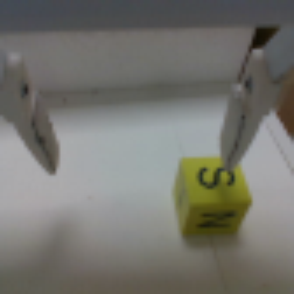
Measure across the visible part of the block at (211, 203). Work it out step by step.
Physical size ≈ 4.1 cm
Edge pixels: (211, 159), (211, 232)
Size in the image = 232 - 159 = 73 px
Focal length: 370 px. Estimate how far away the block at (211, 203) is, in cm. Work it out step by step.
Distance = focal length * physical size / size in the image = 370 * 4.1 / 73 = 20.8 cm
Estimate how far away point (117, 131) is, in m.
0.260
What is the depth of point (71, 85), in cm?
27.6
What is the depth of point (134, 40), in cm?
25.6
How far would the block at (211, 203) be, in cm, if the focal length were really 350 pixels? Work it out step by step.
Distance = focal length * physical size / size in the image = 350 * 4.1 / 73 = 19.7 cm
